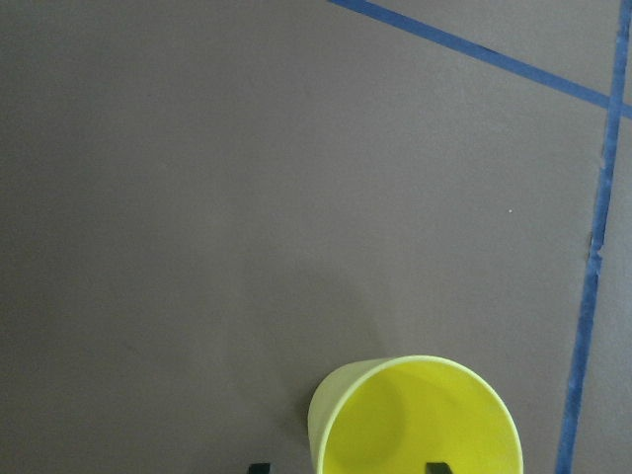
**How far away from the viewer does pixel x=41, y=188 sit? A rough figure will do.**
230 millimetres.

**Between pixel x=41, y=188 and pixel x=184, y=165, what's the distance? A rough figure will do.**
70 millimetres.

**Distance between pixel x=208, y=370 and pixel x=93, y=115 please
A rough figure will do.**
145 millimetres.

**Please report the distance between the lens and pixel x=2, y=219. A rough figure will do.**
224 millimetres.

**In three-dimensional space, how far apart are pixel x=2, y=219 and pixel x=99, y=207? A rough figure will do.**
45 millimetres.

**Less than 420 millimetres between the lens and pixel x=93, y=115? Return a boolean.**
True

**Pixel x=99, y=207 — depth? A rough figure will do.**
233 millimetres.

